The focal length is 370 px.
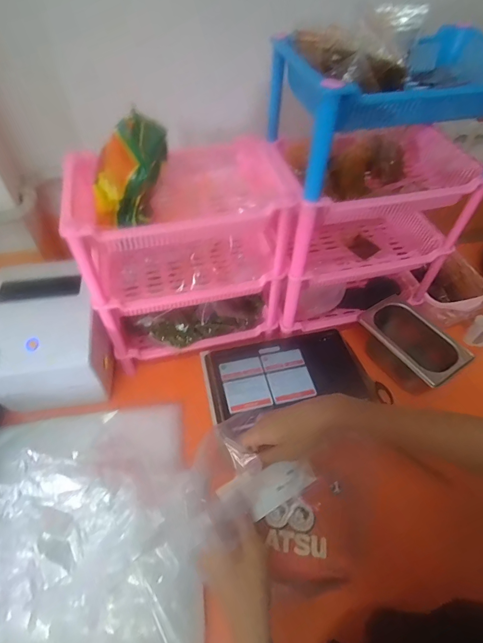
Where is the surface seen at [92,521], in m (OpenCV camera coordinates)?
(-0.185, 0.248, 0.463)

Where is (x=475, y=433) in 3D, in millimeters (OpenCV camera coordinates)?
(224, 107, 357)

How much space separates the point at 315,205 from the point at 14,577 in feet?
1.851

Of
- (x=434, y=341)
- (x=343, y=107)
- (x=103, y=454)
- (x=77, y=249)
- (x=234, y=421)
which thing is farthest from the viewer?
(x=434, y=341)

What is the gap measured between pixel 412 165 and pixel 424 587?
0.648 meters

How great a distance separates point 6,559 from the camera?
0.434 meters

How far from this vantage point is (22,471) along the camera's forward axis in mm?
479

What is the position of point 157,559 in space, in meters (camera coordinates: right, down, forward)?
(-0.104, 0.293, 0.461)

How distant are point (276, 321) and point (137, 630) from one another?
0.480m

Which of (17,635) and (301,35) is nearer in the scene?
(17,635)

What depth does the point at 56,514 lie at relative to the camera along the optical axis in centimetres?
46.4

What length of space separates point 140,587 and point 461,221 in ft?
2.257

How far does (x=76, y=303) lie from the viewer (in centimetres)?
59.7

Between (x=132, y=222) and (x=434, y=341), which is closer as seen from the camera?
(x=132, y=222)

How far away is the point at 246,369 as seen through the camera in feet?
2.170

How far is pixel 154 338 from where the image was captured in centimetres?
67.8

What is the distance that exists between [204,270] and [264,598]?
483mm

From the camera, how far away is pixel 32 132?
0.637m

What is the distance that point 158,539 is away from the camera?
45.9 centimetres

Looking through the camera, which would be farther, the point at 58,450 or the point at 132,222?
the point at 58,450

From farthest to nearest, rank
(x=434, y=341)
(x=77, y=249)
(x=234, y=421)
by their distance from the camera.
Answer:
(x=434, y=341)
(x=234, y=421)
(x=77, y=249)

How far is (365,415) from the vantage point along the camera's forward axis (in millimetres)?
389

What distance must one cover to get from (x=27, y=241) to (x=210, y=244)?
0.340 meters
